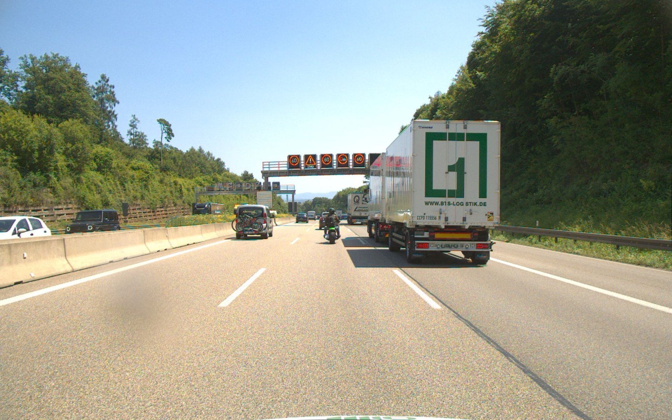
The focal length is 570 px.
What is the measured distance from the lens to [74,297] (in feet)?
31.7

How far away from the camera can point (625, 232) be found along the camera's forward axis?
894 inches

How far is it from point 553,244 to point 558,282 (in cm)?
1289

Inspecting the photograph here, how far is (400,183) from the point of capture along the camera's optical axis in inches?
742

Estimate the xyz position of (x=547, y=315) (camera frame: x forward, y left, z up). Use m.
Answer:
(8.32, -3.03, -1.53)

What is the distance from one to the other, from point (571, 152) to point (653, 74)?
7.95m

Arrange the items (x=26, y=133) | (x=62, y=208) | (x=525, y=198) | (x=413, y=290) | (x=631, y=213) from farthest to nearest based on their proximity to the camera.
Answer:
(x=62, y=208) → (x=26, y=133) → (x=525, y=198) → (x=631, y=213) → (x=413, y=290)

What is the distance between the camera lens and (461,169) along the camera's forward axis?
15.6 metres

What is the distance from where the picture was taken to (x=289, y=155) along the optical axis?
6638cm

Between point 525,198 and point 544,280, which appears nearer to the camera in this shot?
point 544,280

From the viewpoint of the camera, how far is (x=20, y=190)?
2161 inches

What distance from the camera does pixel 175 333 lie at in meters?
6.84

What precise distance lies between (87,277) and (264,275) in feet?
12.7

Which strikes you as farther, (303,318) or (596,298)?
(596,298)

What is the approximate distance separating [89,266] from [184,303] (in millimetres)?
6773

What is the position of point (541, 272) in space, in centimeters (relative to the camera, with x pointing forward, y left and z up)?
(1429, -507, -158)

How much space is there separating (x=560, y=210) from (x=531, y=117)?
22365mm

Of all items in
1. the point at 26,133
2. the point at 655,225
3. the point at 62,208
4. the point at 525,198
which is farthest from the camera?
the point at 62,208

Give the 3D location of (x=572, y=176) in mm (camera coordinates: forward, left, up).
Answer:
(40617, -16581, 2054)

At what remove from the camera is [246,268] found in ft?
48.8

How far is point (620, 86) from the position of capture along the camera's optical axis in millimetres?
39541

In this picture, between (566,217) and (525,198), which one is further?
(525,198)

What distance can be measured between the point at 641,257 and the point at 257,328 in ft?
47.1
